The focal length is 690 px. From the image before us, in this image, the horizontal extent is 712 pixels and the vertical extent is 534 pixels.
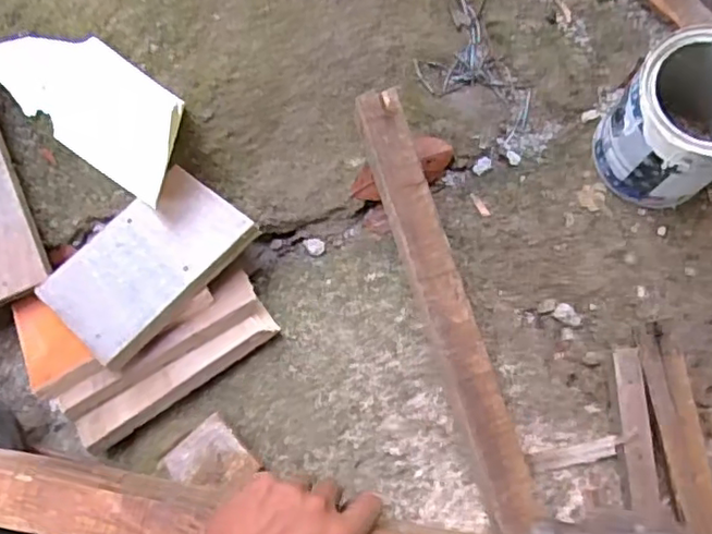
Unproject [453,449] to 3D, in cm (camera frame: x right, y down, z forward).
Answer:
(8.5, 16.0, 60.2)

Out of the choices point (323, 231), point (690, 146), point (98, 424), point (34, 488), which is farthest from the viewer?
point (323, 231)

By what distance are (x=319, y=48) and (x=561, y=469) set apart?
0.453m

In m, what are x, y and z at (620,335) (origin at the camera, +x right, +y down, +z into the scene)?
(0.242, 0.062, 0.630)

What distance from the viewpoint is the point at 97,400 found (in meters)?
0.588

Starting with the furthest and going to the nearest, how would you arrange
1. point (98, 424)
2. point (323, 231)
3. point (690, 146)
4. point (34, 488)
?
point (323, 231) → point (98, 424) → point (690, 146) → point (34, 488)

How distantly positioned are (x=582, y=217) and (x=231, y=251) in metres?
0.326

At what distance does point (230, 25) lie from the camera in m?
0.688

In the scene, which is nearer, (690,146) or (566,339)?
(690,146)

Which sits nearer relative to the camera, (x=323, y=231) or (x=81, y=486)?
(x=81, y=486)

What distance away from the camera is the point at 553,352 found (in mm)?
617

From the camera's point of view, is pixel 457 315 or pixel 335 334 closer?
pixel 457 315

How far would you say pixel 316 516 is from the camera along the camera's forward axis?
456mm

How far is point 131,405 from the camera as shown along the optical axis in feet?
1.946

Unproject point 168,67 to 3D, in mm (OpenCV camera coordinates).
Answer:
(-185, -197, 679)

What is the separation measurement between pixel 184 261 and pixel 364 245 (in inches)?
6.61

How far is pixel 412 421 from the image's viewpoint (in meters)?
0.606

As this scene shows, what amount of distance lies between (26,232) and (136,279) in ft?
0.389

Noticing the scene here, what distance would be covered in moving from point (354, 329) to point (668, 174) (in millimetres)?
297

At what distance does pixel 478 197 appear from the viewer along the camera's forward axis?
65.0 cm

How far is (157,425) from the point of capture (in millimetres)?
615

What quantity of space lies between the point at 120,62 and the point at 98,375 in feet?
1.003

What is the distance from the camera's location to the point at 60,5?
68.4cm
